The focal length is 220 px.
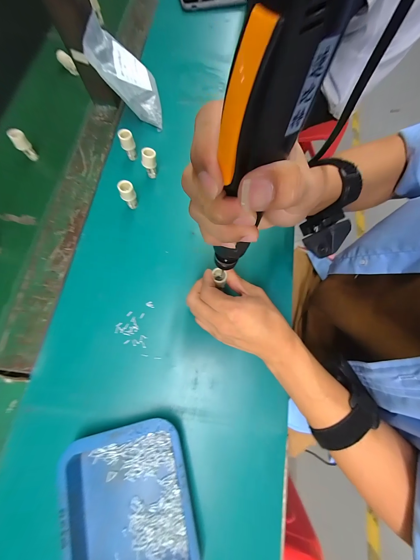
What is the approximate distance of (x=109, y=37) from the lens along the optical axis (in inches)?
12.59

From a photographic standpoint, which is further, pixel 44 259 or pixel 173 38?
pixel 173 38

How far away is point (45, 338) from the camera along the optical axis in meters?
0.272

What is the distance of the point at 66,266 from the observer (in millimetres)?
299

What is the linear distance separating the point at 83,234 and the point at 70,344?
15.1cm

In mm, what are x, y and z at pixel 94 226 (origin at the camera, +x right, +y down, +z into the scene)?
(-166, -77, 318)

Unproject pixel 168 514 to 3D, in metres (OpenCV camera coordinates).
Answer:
(-0.043, 0.240, 0.226)

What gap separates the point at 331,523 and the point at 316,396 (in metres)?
1.624

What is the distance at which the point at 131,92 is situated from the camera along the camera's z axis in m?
0.330

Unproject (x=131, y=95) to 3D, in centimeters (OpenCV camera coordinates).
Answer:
(-11.8, -27.8, 33.2)

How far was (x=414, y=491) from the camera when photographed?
196 mm

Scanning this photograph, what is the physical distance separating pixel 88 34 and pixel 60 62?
183 mm

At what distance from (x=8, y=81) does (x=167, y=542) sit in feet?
3.106

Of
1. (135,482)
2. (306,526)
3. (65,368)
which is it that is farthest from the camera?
(306,526)

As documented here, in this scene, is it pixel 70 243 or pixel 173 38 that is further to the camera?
pixel 173 38

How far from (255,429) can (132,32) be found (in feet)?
2.260

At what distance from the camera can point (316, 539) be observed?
478 millimetres

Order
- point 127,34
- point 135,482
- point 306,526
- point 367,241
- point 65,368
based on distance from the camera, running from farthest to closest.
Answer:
point 306,526, point 127,34, point 367,241, point 65,368, point 135,482

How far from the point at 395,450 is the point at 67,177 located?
0.526 m

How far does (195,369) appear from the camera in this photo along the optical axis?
273 mm

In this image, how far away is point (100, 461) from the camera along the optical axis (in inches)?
9.35

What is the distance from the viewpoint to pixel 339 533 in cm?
116.7

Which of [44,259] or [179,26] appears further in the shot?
[179,26]
